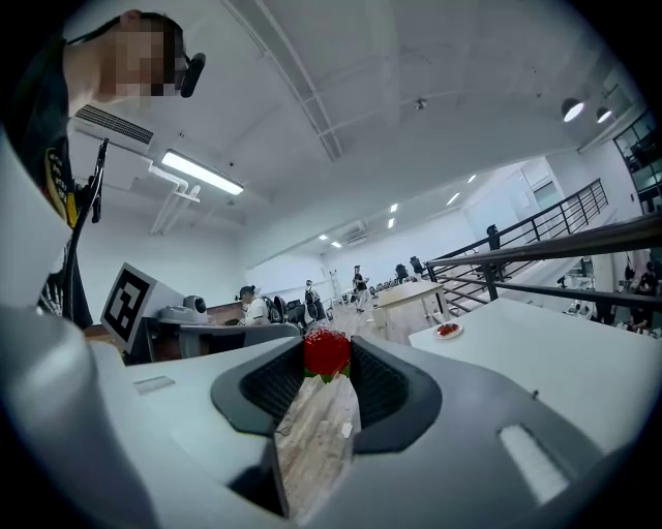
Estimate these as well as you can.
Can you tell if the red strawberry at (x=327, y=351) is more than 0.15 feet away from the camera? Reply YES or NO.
YES
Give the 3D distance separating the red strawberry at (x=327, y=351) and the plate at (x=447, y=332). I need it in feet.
Looks like 2.7 feet.
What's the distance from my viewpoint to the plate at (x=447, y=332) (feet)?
Looks like 2.0 feet.
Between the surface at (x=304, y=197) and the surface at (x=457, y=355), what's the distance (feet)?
Around 10.5 feet, point to point.
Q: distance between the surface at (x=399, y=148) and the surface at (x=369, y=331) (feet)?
About 12.2 feet.
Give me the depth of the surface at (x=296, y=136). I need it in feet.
Around 6.6 feet.
